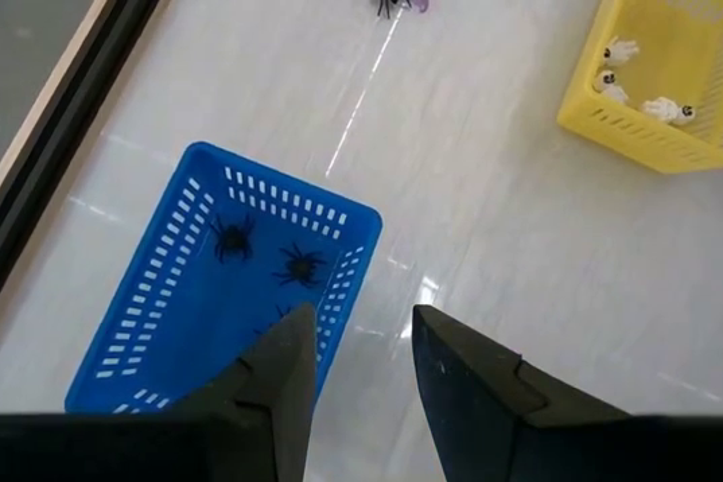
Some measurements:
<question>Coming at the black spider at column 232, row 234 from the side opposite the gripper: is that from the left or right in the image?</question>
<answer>Left</answer>
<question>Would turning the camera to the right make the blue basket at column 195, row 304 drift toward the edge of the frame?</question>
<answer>Yes</answer>
